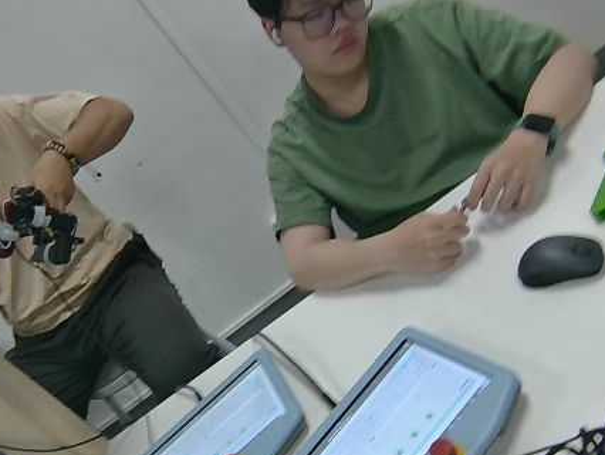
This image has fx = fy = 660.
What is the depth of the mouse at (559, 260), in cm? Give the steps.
True span ≈ 6.2 cm
Edges: (554, 234), (564, 280)
Apparent span = √((564 − 554)² + (280 − 234)²) = 47 px
Depth = focal length × true span ÷ apparent span = 660 × 6.2 ÷ 47 = 87.1 cm
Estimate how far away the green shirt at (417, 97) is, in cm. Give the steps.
True span ≈ 53.4 cm
Edges: (275, 224), (509, 17)
Apparent span = √((509 − 275)² + (224 − 17)²) = 312 px
Depth = focal length × true span ÷ apparent span = 660 × 53.4 ÷ 312 = 113.0 cm
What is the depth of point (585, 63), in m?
1.062
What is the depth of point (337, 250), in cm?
110.7
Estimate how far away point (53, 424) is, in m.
1.215
